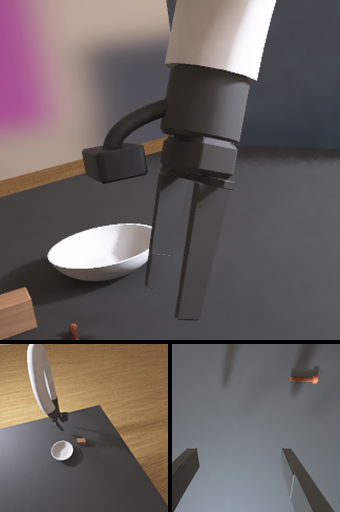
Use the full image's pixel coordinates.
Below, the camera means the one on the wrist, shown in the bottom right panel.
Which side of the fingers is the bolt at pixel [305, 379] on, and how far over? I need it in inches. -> 2.6 inches right.
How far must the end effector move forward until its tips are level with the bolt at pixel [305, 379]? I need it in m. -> 0.055 metres.
